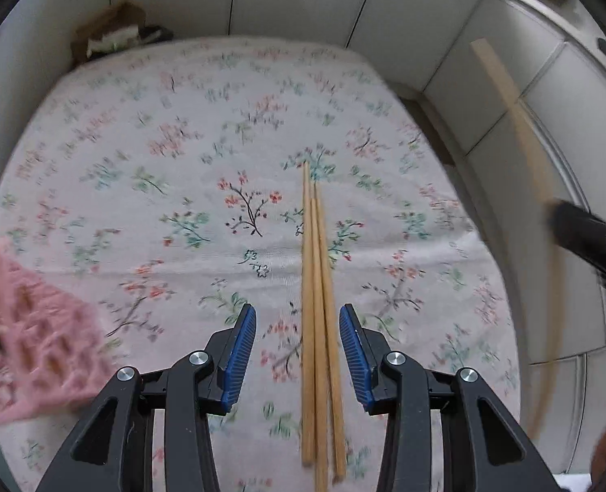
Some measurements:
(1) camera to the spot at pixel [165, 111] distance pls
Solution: 21.2cm
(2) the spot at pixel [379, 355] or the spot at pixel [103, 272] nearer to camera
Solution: the spot at pixel [379, 355]
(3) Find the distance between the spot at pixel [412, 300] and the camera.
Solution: 18.9cm
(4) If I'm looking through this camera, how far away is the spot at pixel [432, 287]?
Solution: 19.8cm
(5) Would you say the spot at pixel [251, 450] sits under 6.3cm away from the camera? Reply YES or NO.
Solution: NO
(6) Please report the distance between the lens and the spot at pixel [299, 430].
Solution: 13.2cm
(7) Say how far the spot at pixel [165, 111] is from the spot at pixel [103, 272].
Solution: 17.9cm
